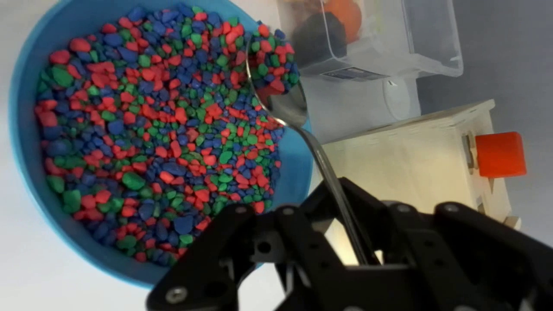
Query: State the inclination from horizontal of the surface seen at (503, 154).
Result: 62°
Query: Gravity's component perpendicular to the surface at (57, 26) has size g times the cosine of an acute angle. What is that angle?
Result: 63°
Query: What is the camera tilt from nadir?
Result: 43°
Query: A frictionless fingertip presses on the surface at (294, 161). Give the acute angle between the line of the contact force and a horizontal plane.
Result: 29°
